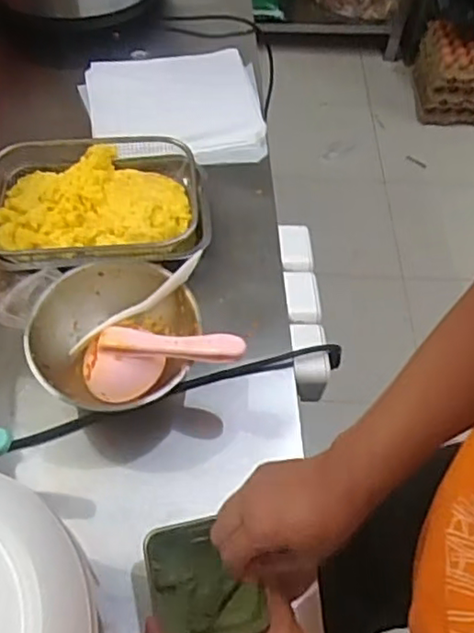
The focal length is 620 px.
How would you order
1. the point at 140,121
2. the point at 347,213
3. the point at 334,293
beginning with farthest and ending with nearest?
the point at 347,213, the point at 334,293, the point at 140,121

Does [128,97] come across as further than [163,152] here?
Yes

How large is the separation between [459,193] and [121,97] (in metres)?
1.353

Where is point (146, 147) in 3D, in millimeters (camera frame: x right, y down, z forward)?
(-136, -254, 902)

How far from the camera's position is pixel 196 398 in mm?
837

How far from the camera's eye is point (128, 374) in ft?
2.310

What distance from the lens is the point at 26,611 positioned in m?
0.416

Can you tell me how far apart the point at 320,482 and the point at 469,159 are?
6.142 feet

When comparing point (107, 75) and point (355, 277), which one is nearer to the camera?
point (107, 75)

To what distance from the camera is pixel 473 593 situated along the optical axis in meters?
0.339

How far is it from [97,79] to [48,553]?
85.1 cm

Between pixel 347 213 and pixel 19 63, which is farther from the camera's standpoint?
pixel 347 213

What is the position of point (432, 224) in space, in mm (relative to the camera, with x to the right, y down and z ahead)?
(598, -286, 1920)

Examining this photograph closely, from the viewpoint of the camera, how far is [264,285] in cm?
83.9

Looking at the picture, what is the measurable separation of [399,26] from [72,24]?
1774 mm

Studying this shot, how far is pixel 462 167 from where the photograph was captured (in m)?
2.084

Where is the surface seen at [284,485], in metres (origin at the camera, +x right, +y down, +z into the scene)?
(0.038, 0.138, 0.536)

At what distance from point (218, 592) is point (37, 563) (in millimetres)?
246

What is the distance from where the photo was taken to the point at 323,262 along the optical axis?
71.15 inches

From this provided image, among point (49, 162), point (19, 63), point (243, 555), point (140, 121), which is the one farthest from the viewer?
point (19, 63)

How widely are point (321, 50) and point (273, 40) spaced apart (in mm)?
219

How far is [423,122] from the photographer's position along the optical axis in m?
2.248

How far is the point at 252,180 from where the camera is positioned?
3.096 feet
